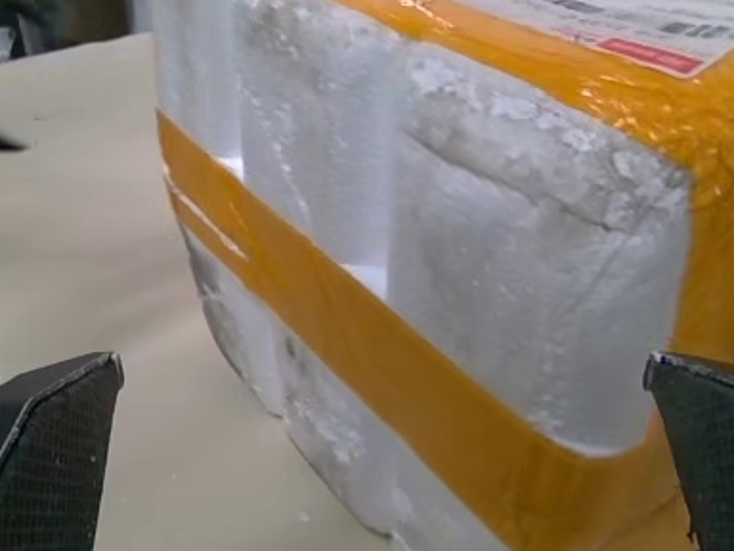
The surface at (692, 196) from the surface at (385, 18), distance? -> 79 mm.
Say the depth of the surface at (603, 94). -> 133 mm.
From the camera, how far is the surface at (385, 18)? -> 170 mm.
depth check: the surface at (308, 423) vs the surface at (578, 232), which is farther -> The surface at (308, 423).
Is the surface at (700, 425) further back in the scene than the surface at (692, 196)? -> No.
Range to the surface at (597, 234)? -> 128 mm.
